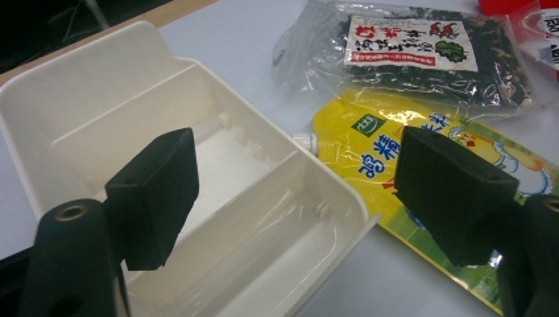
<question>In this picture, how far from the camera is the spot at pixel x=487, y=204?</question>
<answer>0.073m</answer>
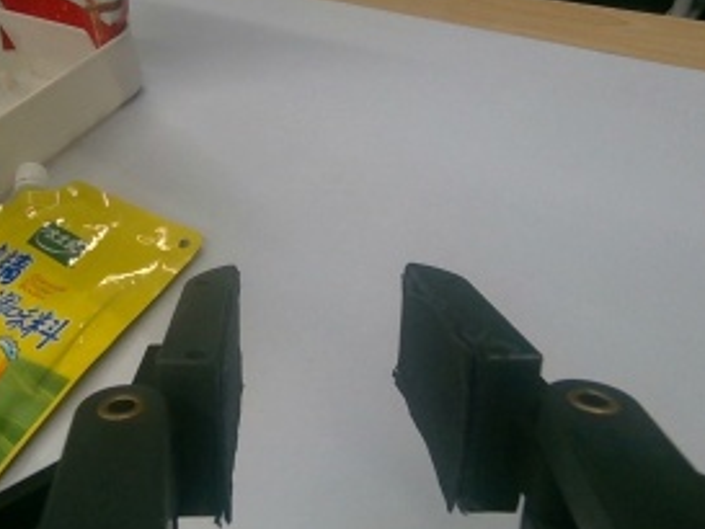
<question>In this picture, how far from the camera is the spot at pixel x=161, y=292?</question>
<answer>0.278m</answer>
